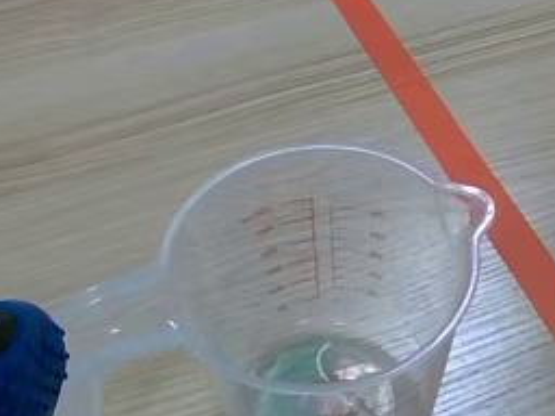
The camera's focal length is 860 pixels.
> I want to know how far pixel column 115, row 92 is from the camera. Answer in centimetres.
44.4
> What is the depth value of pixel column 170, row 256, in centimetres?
25.7
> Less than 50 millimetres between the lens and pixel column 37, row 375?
no
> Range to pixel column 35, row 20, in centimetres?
49.0
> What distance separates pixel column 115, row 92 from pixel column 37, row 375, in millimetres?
353
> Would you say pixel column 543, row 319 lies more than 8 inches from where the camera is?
yes
